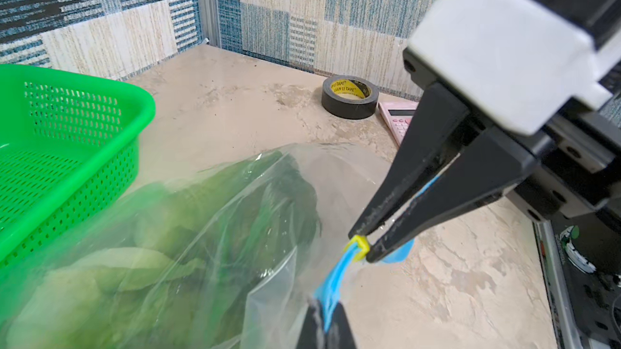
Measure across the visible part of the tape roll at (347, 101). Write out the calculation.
Physical size ≈ 10.1 cm
Edges: (321, 95), (377, 100)
Size in the image = √((377 - 321)² + (100 - 95)²) = 56 px
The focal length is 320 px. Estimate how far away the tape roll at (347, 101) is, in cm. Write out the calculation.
Depth = focal length × physical size / size in the image = 320 × 10.1 / 56 = 57.7 cm
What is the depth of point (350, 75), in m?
0.724
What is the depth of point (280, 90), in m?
0.640
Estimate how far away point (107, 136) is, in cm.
41.9
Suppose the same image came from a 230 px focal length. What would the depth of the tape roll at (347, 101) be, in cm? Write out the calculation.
Depth = focal length × physical size / size in the image = 230 × 10.1 / 56 = 41.5 cm
